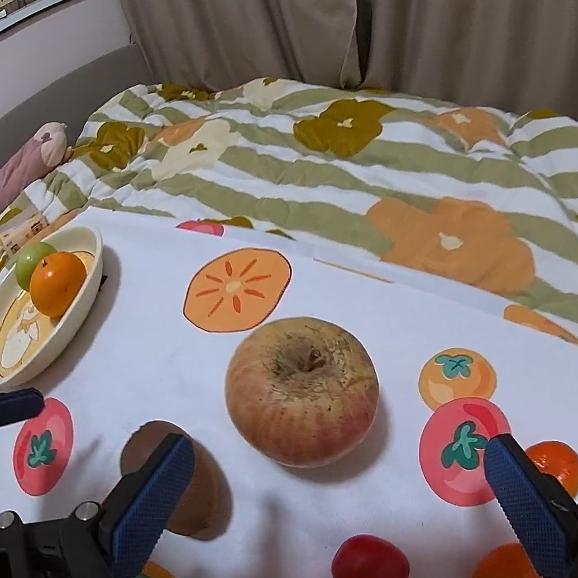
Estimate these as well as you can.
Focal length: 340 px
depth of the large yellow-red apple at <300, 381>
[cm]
Estimated at 13.5 centimetres.
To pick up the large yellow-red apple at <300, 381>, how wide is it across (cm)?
6.6 centimetres or so.
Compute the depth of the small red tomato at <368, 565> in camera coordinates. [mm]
124 millimetres from the camera.
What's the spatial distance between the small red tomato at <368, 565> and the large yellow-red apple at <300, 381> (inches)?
approx 3.4 inches
